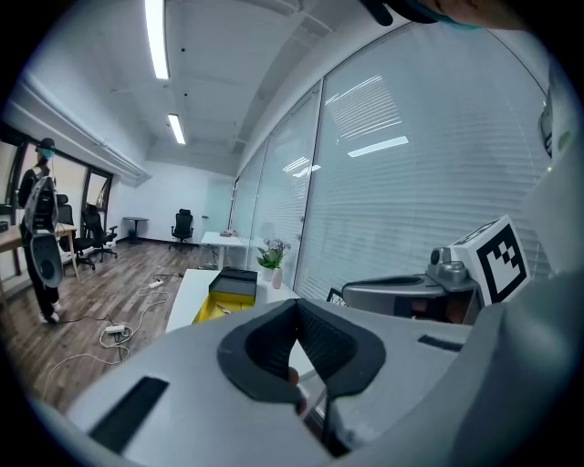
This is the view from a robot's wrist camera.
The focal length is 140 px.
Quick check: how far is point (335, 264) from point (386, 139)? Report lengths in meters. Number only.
0.56
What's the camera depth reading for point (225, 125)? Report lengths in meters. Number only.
2.73
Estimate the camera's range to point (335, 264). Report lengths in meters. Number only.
0.59
